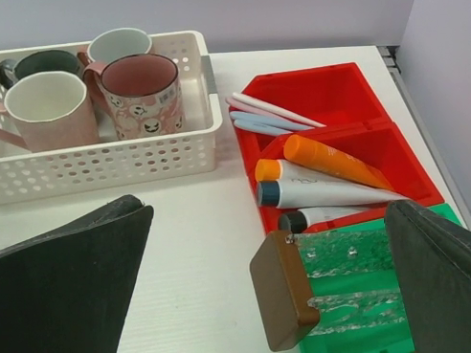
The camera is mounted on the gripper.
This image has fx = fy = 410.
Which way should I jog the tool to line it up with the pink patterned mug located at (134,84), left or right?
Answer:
left
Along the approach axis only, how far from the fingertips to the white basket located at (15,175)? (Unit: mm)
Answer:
185
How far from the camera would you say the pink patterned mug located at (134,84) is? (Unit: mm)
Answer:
459
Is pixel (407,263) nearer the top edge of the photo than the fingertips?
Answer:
no
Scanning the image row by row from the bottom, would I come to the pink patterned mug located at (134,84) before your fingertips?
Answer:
no
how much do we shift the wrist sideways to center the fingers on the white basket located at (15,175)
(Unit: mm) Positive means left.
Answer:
+278
